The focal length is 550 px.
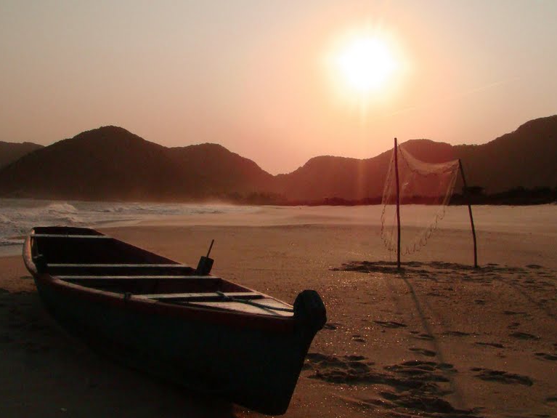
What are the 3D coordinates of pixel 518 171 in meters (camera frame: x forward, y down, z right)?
(68.54, -4.65, 29.52)

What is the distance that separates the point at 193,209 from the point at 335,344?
1661 inches

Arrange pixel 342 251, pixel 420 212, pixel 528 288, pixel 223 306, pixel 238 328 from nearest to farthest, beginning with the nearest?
pixel 238 328, pixel 223 306, pixel 528 288, pixel 342 251, pixel 420 212

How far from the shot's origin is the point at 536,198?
36862 mm

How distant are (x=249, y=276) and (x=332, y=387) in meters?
5.03

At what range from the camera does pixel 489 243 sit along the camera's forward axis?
14838 mm

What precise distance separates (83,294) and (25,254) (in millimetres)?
2854

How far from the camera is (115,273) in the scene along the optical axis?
23.2 feet

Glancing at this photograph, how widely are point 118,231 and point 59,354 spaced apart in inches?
534

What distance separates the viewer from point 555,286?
8471 mm

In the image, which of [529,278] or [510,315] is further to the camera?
[529,278]

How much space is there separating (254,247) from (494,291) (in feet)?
22.0

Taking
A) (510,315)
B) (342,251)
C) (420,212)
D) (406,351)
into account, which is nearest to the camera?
(406,351)

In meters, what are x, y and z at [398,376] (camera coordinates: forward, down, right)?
(4.53, 1.38, 0.98)

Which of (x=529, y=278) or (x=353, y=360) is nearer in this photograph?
(x=353, y=360)

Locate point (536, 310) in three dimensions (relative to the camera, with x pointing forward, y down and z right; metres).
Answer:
(7.00, 1.27, 3.24)

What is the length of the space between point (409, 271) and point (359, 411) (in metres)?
6.53

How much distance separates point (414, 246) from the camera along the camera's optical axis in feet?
47.5

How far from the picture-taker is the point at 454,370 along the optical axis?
15.5ft

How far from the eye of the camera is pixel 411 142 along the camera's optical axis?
57.1m

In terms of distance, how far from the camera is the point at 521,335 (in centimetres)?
587

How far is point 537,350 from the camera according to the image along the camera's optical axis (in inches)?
211

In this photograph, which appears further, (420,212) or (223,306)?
(420,212)
